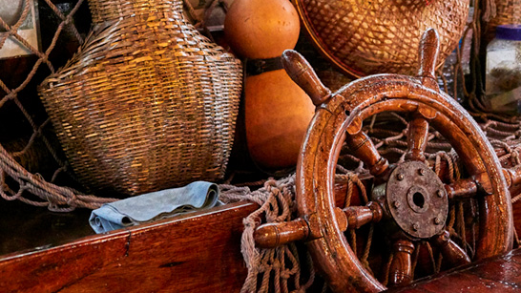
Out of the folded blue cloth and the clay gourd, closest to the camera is the folded blue cloth.
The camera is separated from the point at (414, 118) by 4.7 feet.
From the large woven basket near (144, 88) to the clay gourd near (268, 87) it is 0.8 feet.
